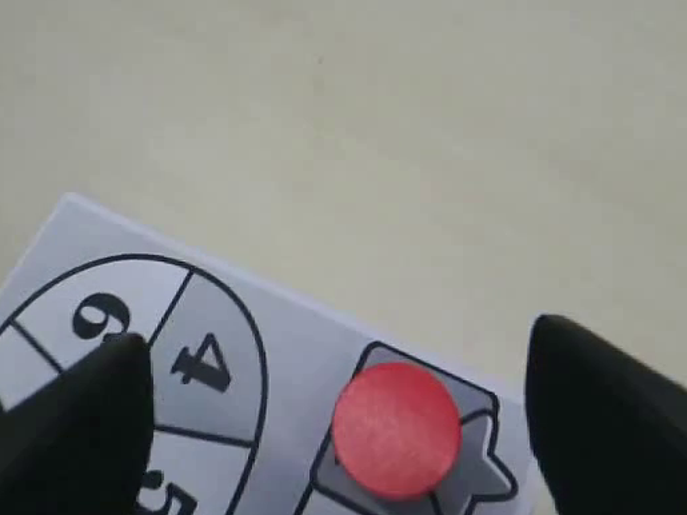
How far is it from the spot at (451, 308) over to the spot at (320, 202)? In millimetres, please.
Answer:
65 millimetres
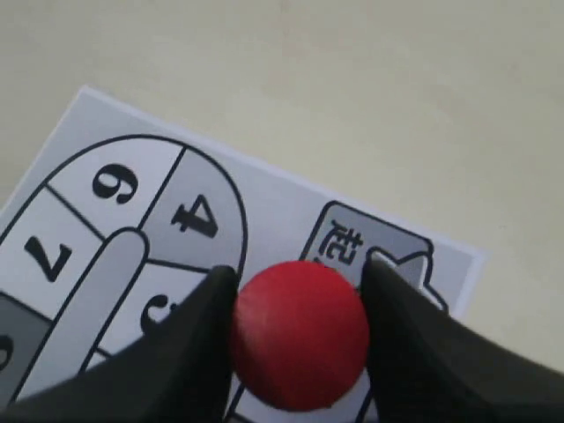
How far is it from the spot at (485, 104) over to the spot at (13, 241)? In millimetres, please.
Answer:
227 millimetres
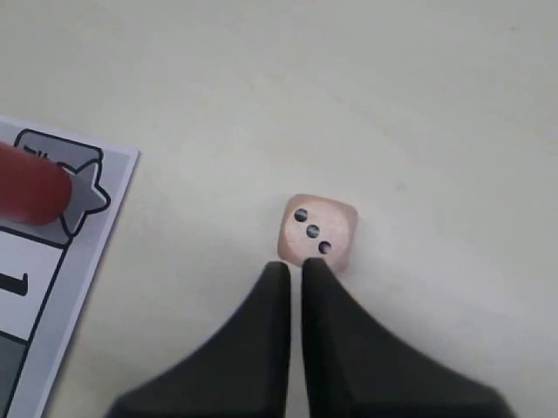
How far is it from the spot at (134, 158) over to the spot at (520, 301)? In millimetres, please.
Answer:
188 millimetres
